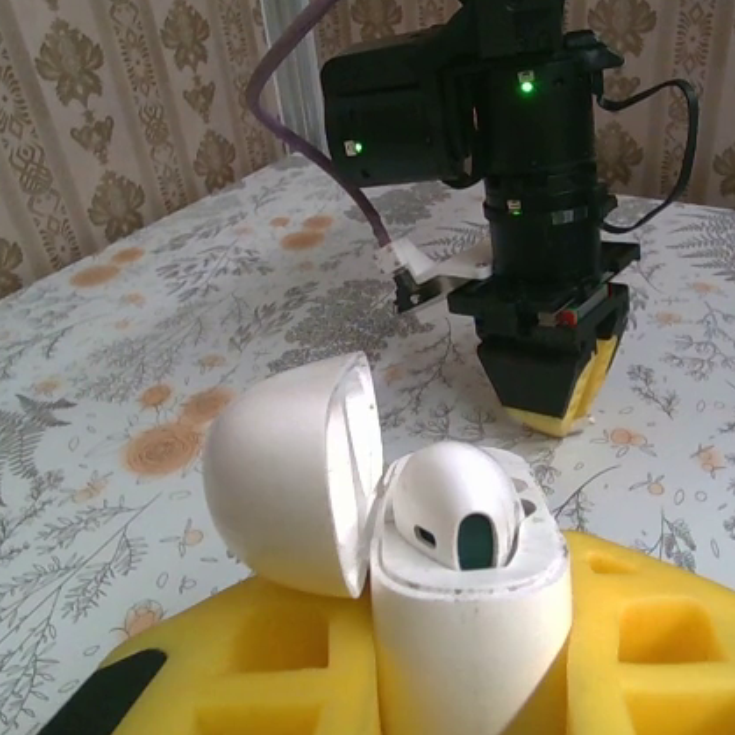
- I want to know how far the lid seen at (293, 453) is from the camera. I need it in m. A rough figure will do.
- Looks like 0.06 meters.
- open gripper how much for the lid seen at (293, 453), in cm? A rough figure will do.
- About 2 centimeters, judging by the image.
